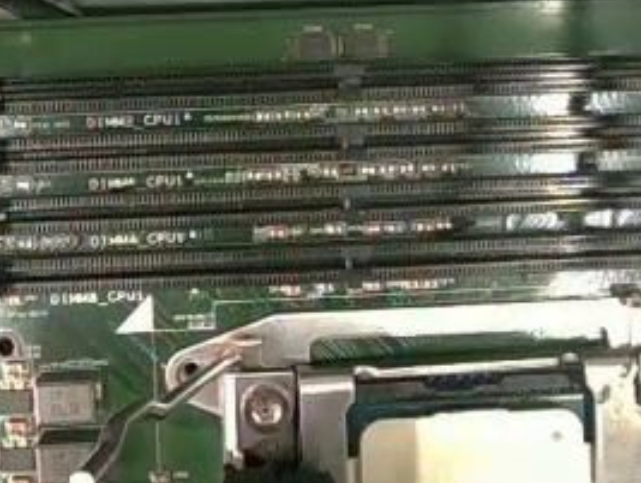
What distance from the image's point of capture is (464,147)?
6.68 inches

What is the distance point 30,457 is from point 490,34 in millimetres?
110

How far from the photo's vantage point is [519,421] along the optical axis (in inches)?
6.70

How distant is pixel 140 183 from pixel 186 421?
0.142 ft

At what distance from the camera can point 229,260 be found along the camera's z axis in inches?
6.61

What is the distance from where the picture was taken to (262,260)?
0.553 ft

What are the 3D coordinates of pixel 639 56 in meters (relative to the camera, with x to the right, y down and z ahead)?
(0.056, -0.033, 0.172)

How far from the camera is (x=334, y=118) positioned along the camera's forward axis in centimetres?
16.6

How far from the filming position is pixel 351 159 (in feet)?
0.550

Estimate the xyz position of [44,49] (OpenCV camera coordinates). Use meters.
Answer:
(-0.048, -0.033, 0.159)

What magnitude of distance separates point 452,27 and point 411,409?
0.067 metres

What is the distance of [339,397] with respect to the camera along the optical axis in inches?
6.56

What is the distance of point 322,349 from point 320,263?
0.015 meters

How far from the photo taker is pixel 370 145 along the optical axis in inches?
6.60

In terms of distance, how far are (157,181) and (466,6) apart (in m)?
0.063

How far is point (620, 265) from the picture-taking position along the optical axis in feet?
0.579

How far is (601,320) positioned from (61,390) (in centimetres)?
9.5

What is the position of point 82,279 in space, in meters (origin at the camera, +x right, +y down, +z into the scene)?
(-0.042, 0.007, 0.165)
